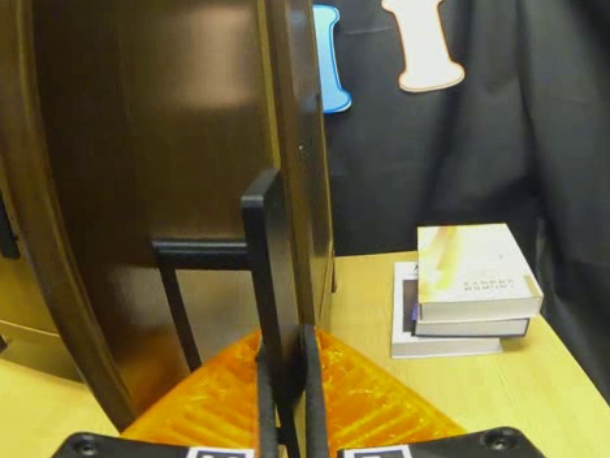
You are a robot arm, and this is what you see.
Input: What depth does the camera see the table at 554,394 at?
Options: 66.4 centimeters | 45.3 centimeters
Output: 45.3 centimeters
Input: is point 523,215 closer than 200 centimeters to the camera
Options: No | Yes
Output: Yes
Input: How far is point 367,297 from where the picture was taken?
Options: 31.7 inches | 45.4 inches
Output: 31.7 inches
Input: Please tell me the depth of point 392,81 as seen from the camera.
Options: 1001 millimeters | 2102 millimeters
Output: 1001 millimeters
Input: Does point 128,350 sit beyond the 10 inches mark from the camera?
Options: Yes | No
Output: No
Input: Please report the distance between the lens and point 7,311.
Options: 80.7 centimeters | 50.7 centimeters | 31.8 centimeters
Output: 50.7 centimeters
